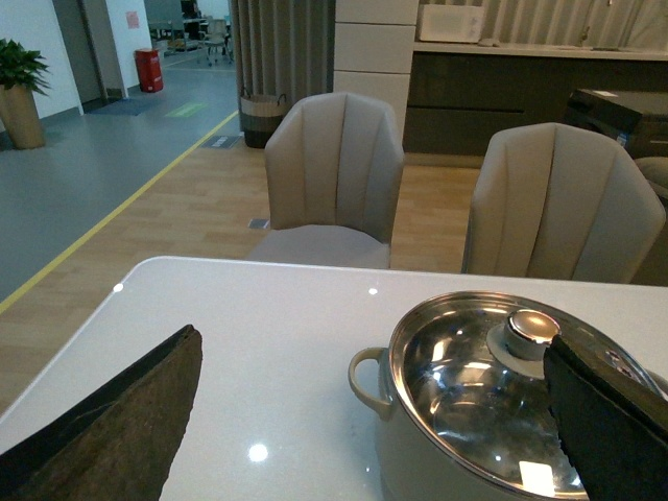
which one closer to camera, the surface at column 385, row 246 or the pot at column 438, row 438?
The pot at column 438, row 438 is the nearer one.

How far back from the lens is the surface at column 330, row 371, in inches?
I'd say 23 in.

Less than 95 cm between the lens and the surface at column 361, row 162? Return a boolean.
false

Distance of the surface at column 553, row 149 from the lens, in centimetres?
The depth is 114 cm.

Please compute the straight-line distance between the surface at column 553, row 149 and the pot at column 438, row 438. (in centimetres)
My estimate is 106 cm.

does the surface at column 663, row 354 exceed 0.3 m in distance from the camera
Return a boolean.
true

